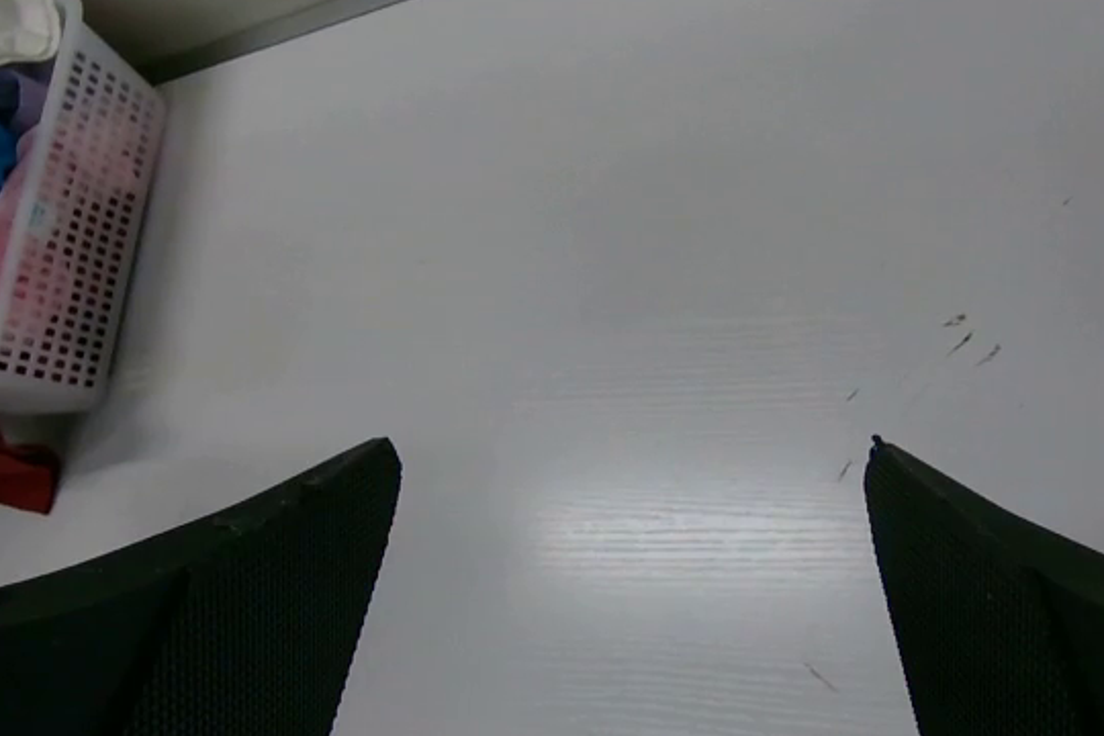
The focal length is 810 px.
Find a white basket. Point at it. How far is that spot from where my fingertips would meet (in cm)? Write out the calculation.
Where the fingertips would meet: at (628, 459), depth ≈ 14.9 cm
White basket: at (54, 319), depth ≈ 58.6 cm
Forward = object depth − fingertip depth = 58.6 − 14.9 = 43.7 cm
Right of the fingertips ≈ -44.2 cm
Down from the fingertips ≈ -4.6 cm
Distance = √(forward² + right² + down²) = √(43.7² + (-44.2)² + (-4.6)²) = 62.3 cm
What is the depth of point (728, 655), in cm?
39.0
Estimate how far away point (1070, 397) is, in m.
0.35
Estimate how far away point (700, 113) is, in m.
0.47
